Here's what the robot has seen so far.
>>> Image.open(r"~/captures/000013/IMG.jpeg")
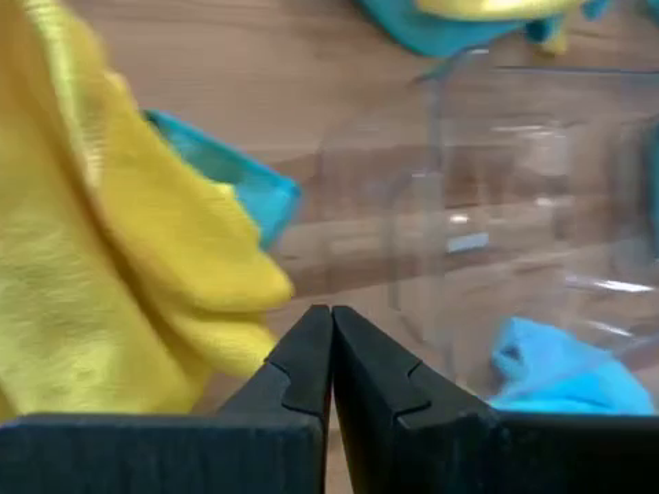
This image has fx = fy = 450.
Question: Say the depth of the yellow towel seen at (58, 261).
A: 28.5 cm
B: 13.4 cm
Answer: B

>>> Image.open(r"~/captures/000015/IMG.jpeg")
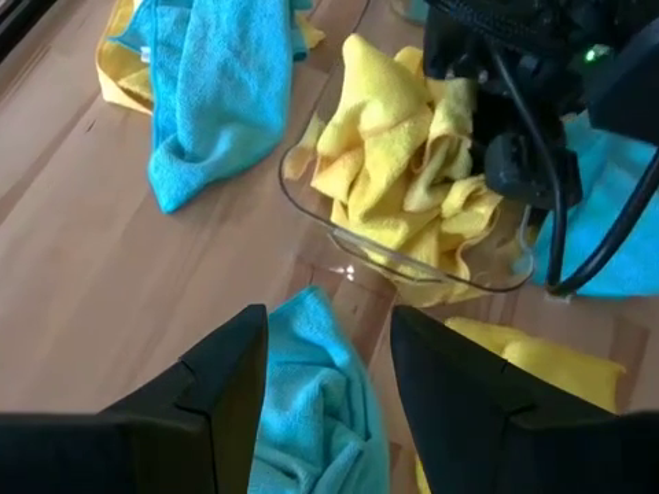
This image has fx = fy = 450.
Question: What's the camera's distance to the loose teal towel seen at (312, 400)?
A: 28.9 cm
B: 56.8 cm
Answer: A

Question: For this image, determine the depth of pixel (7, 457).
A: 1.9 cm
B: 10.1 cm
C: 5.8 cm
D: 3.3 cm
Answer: D

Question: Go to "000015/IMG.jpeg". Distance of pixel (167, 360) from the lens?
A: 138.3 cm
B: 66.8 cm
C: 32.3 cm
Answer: C

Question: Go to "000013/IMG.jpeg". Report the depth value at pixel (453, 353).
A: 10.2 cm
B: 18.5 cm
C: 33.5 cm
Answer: C

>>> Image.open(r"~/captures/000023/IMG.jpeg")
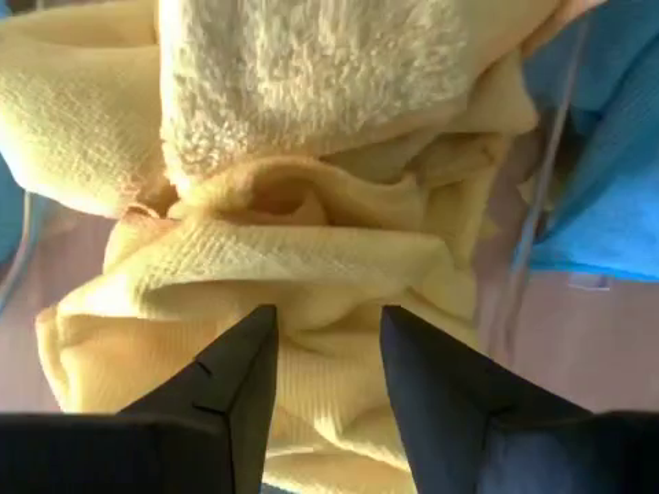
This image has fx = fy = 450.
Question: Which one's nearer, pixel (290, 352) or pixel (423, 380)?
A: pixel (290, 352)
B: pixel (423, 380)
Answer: B

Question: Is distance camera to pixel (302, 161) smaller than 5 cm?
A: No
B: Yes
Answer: A

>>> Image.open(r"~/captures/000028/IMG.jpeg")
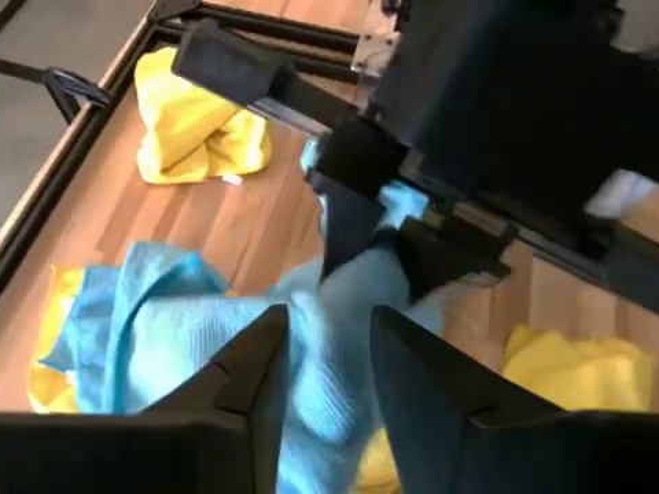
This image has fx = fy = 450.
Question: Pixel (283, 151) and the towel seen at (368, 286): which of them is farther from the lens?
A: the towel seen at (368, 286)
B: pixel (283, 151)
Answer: B

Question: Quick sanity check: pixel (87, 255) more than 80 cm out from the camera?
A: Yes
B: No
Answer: B

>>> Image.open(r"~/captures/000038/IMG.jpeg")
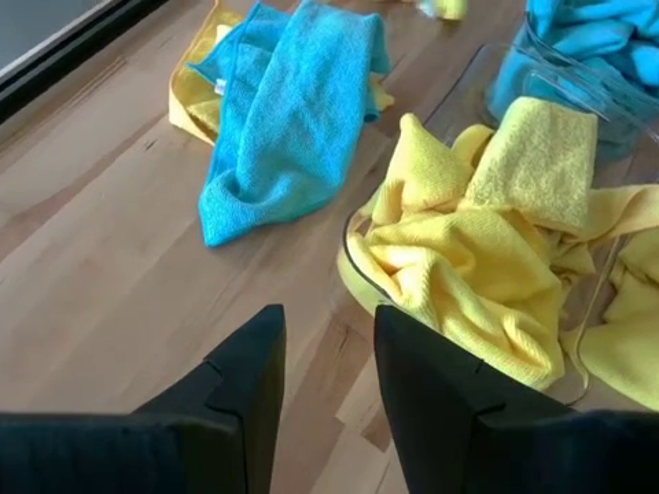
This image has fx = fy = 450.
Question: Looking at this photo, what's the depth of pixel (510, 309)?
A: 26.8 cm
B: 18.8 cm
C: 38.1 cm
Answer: A

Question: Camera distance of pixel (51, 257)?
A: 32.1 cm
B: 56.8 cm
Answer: A

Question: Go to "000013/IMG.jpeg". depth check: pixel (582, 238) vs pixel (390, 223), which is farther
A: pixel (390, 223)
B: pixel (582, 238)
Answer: B

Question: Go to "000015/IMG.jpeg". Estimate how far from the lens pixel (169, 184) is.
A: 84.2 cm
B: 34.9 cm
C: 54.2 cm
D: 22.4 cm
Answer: B

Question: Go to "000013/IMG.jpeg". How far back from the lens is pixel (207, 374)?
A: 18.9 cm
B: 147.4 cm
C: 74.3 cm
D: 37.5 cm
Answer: A

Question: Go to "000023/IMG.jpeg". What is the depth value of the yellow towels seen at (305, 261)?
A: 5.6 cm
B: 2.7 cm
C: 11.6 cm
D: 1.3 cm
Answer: C

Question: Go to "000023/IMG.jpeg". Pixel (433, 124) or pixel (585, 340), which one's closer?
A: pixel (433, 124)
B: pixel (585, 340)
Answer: A

